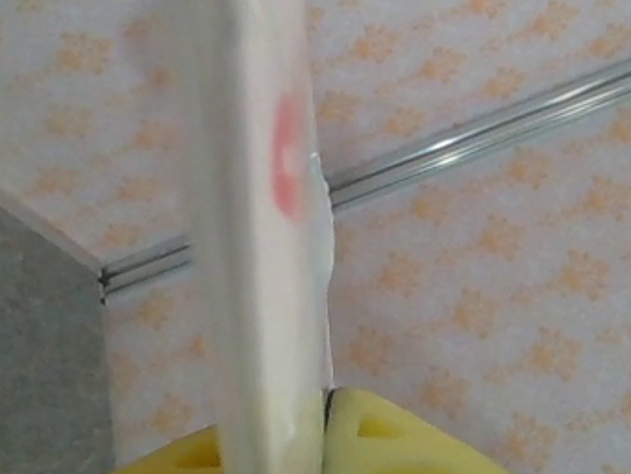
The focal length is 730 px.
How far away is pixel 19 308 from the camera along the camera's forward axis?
2.284 feet

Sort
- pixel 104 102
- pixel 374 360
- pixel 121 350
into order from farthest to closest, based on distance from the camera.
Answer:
1. pixel 121 350
2. pixel 374 360
3. pixel 104 102

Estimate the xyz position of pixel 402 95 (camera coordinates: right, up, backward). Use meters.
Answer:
(0.096, 0.158, -0.806)

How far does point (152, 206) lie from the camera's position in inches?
34.33

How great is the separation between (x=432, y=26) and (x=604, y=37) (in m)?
0.229

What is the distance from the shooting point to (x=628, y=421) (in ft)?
2.390

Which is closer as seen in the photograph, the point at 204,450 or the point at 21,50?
the point at 204,450

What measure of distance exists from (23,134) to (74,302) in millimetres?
202

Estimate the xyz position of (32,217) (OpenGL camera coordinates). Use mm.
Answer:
(-309, 21, -779)

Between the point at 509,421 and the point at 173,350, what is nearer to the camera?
the point at 509,421

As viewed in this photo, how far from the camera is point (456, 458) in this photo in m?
0.079

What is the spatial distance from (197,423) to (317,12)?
1.600ft

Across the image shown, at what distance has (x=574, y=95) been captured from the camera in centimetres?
86.1

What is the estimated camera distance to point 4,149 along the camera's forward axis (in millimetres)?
715

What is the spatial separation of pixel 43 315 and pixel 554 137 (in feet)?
1.998

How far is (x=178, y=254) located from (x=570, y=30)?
0.538 meters

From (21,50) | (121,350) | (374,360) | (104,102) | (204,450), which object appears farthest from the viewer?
(121,350)

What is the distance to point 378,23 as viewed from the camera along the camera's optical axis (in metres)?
0.700

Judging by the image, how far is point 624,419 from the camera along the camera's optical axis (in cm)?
73.0

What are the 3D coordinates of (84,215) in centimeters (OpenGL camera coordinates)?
(-27.4, 2.5, -84.9)

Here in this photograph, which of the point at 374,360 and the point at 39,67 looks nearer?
the point at 39,67

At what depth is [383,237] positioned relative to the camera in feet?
2.901

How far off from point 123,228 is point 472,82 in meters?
0.453
